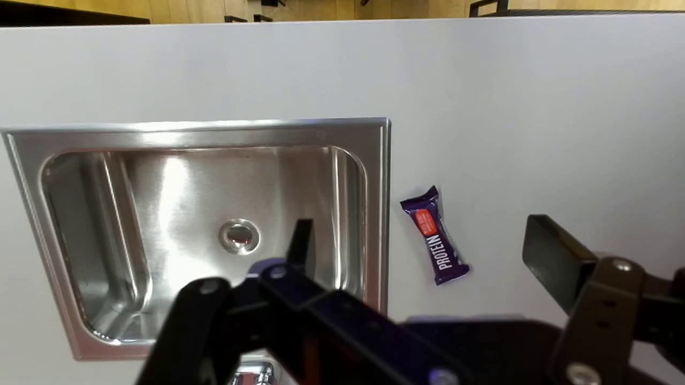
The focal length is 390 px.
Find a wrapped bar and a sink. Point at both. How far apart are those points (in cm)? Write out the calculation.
Wrapped bar: at (435, 236), depth ≈ 51.1 cm
Sink: at (377, 214), depth ≈ 52.7 cm
Difference across the image ≈ 7.9 cm
Depth difference = 52.7 - 51.1 = 1.6 cm
Straight-line distance = √(difference across the image² + depth difference²) = √(7.9² + 1.6²) = 8.1 cm
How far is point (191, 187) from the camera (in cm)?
62.2
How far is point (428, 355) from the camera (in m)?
0.07
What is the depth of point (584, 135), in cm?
49.4
